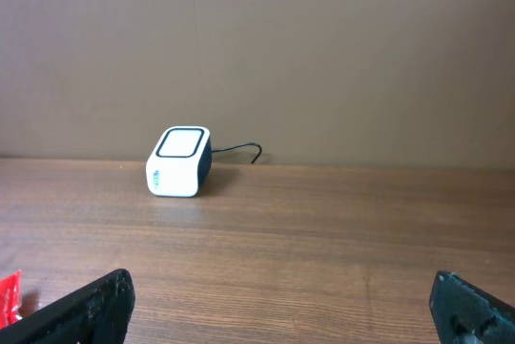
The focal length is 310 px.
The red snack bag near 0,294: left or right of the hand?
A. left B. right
A
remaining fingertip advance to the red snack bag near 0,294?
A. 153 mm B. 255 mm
A
